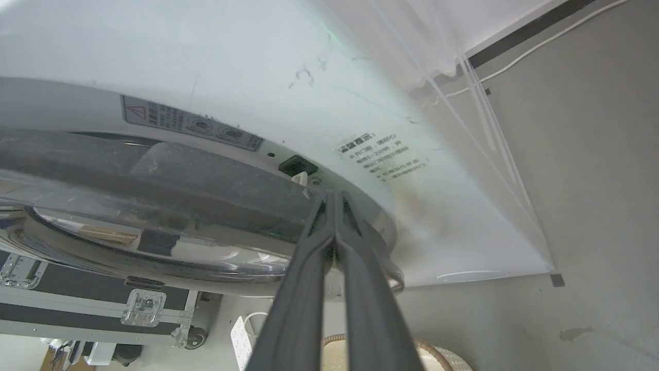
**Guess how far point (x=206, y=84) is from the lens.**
I'd estimate 9.3 cm.

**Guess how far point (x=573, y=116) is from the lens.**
I'd estimate 47.4 cm.

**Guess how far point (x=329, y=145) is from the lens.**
I'd estimate 11.5 cm.

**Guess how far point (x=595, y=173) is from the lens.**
I'd estimate 41.7 cm.

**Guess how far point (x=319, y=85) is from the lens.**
I'd estimate 8.9 cm.

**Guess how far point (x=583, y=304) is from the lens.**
I'd estimate 36.7 cm.

